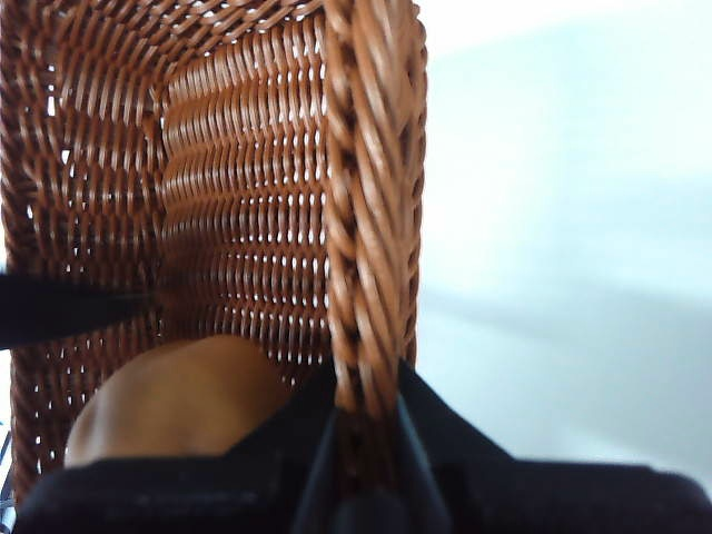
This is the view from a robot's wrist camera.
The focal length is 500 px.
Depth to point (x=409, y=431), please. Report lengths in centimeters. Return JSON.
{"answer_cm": 9.2}

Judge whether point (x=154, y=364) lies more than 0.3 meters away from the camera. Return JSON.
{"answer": false}

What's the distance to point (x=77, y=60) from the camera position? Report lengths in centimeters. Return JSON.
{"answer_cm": 21.7}

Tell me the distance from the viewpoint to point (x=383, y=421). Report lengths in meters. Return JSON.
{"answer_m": 0.106}

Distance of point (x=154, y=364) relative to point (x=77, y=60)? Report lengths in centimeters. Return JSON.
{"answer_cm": 14.4}

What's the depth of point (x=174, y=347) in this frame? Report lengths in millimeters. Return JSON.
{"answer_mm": 175}

